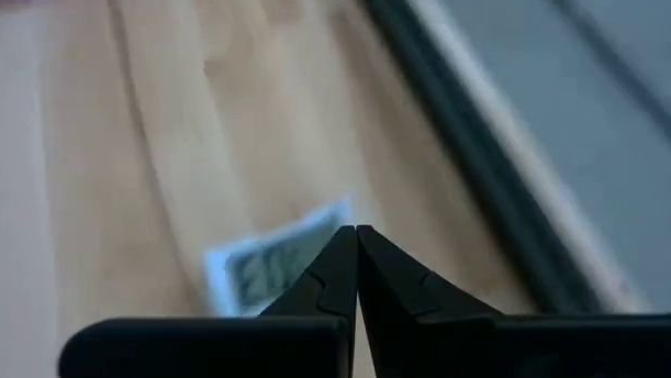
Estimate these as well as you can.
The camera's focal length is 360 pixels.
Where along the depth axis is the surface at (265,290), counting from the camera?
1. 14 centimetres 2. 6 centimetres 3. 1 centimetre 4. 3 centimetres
1.
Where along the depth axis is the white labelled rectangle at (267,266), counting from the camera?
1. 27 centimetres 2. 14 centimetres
2.
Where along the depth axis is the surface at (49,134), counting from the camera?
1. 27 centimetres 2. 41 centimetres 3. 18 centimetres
3.
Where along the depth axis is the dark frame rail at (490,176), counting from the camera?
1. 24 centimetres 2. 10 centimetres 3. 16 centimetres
3.
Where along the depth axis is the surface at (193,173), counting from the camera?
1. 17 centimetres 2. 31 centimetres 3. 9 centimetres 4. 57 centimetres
1.
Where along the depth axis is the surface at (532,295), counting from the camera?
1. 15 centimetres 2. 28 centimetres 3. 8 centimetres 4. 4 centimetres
1.
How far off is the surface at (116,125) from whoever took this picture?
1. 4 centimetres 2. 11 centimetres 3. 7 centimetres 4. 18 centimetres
4.
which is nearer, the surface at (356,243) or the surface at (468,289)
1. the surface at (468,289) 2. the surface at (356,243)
2.
